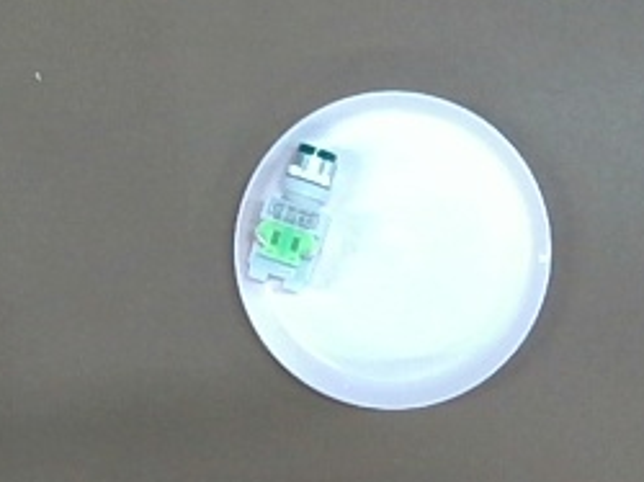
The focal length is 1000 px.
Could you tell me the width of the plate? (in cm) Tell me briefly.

From the image, the width of the plate is estimated at 18.3 centimetres.

